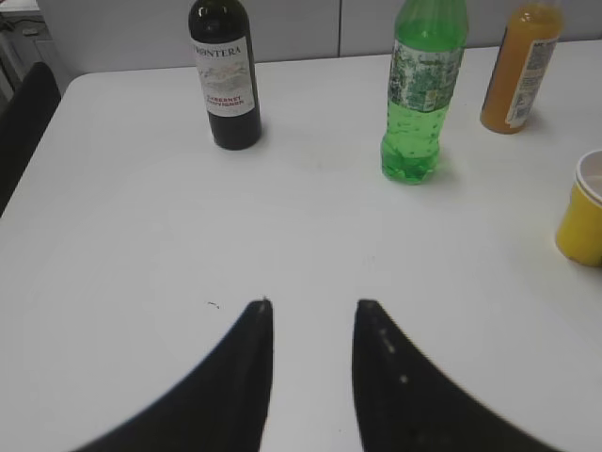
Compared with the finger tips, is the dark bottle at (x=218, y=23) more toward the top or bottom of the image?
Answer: top
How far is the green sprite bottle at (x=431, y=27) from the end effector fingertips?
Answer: 33.3 centimeters
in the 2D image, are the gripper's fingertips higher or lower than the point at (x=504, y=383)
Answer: higher
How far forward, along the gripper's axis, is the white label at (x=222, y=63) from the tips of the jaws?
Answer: 39.7 centimeters
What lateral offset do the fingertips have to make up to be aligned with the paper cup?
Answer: 23.8 centimeters right
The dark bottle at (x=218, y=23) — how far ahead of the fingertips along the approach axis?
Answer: 38.7 centimeters
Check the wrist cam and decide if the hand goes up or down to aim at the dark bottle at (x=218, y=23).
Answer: up
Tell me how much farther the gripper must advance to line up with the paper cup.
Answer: 27.7 centimeters
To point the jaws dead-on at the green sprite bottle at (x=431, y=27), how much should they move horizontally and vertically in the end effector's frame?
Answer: 10.0 centimeters right / 8.1 centimeters up
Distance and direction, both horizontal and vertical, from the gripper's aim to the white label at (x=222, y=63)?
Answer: 8.8 centimeters left / 5.0 centimeters up
